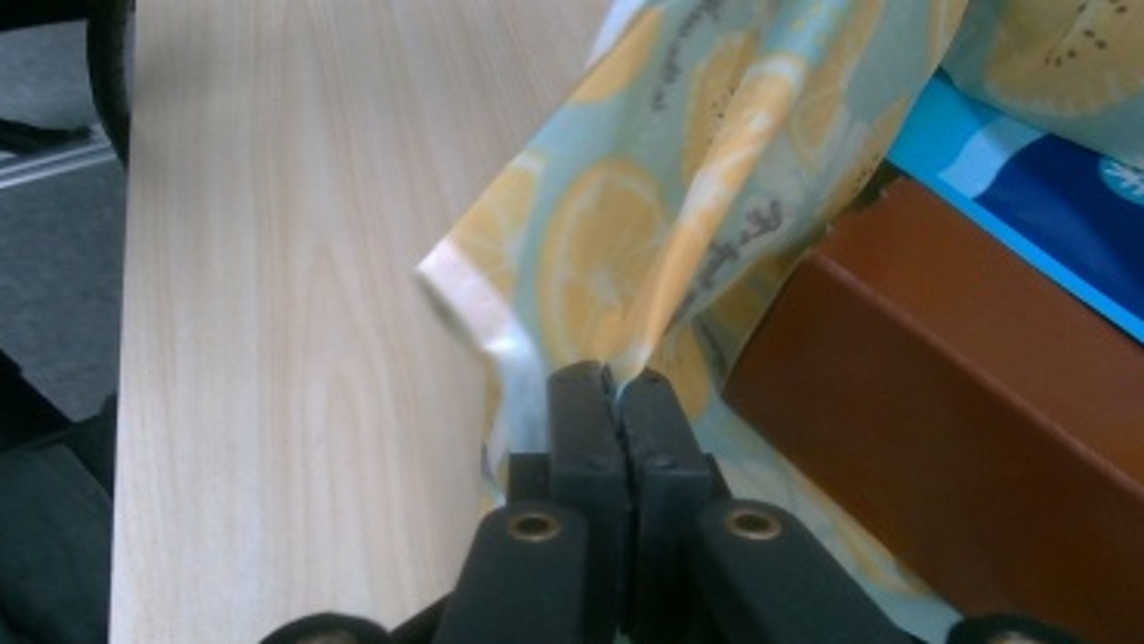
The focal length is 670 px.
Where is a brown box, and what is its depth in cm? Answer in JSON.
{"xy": [969, 463], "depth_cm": 13.5}
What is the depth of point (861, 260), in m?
0.139
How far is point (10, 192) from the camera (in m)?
1.063
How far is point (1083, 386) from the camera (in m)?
0.124
